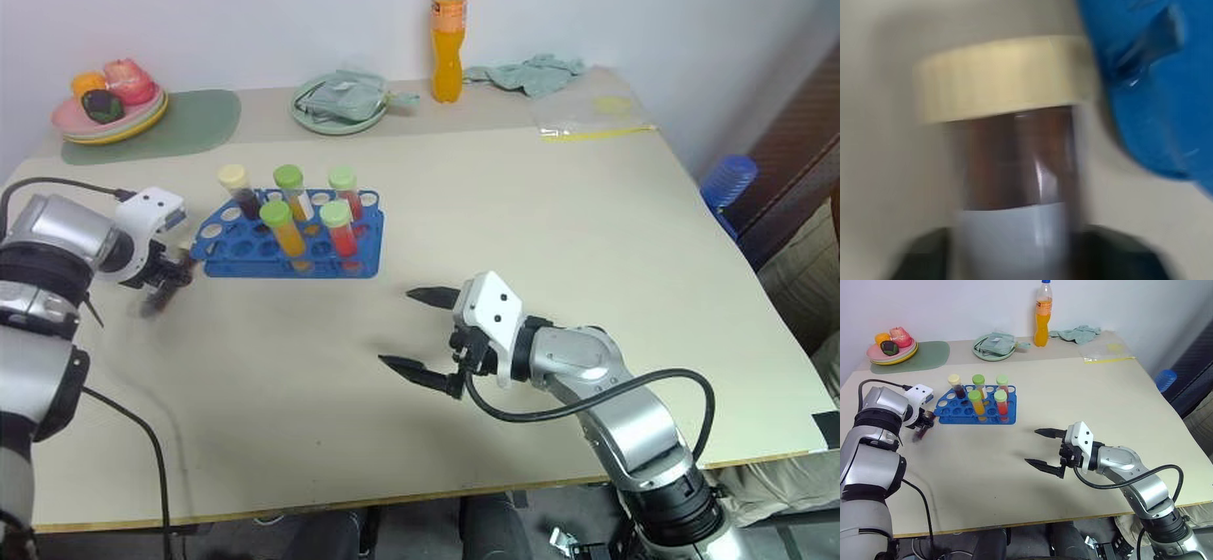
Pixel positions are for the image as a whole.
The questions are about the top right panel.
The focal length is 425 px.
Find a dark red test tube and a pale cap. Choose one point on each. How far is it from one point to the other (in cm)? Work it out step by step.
Dark red test tube: pixel (1017, 234), depth ≈ 8.4 cm
Pale cap: pixel (1001, 77), depth ≈ 7.6 cm
Gap in the image plane ≈ 2.9 cm
Depth gap = 8.4 − 7.6 = 0.8 cm
Straight-line distance = √(gap in the image plane² + depth gap²) = √(2.9² + 0.8²) = 3.0 cm
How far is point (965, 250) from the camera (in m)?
0.094
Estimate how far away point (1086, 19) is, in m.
0.084
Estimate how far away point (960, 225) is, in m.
0.093
